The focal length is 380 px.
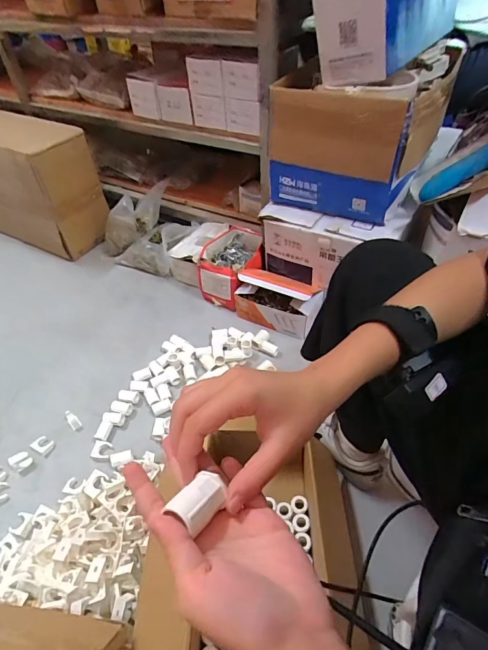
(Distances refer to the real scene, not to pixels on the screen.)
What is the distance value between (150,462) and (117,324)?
0.433m

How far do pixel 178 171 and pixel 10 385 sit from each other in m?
0.800

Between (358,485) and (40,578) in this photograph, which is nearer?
(40,578)

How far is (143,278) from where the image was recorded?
111.8 centimetres

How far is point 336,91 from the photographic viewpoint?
66.5cm

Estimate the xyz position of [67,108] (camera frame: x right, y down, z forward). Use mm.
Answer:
(-504, -621, 1092)

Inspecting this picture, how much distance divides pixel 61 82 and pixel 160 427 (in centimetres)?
102.1

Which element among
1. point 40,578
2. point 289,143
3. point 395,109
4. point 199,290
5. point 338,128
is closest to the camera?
point 40,578

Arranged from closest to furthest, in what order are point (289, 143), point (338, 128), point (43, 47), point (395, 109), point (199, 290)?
1. point (395, 109)
2. point (338, 128)
3. point (289, 143)
4. point (199, 290)
5. point (43, 47)

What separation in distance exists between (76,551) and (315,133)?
78.9 centimetres

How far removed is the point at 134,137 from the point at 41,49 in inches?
23.52

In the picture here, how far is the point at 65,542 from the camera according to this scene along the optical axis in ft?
1.823

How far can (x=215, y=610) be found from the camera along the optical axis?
17.8cm

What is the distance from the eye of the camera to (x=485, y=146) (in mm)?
660

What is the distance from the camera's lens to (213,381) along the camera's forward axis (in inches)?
10.38

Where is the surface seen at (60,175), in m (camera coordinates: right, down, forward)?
(-0.498, -0.406, 1.036)

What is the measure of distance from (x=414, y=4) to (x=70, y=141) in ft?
2.884

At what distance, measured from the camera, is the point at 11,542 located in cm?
61.3

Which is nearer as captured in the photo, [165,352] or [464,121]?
[165,352]

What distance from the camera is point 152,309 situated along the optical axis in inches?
40.49

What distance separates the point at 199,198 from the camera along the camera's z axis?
114.8 cm

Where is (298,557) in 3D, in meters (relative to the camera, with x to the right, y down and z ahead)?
(0.031, 0.130, 0.213)

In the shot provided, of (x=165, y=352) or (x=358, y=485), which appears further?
(x=165, y=352)
